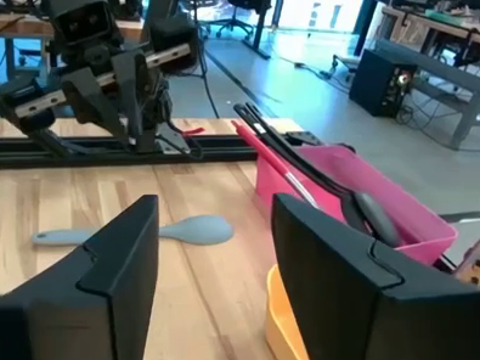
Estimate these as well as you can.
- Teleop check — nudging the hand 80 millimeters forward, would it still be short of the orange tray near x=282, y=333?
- yes
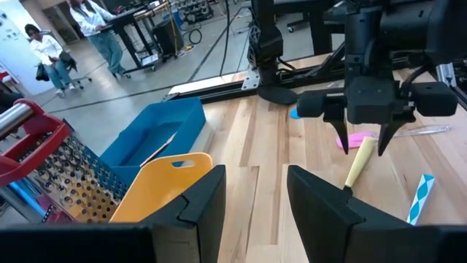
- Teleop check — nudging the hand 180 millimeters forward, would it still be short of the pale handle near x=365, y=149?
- yes
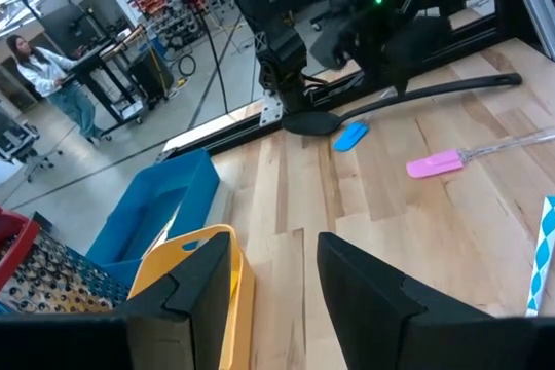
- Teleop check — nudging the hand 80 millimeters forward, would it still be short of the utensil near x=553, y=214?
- yes
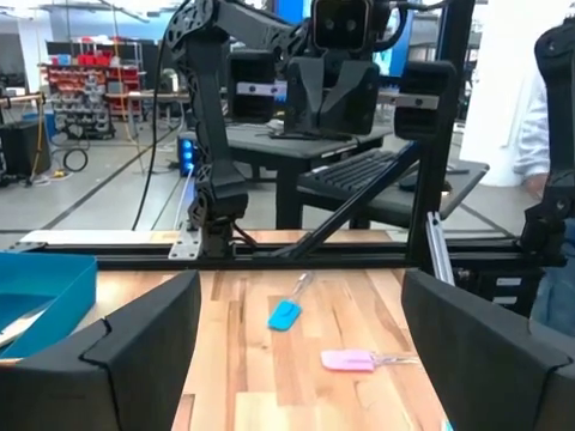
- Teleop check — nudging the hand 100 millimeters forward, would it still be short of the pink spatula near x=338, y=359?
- yes
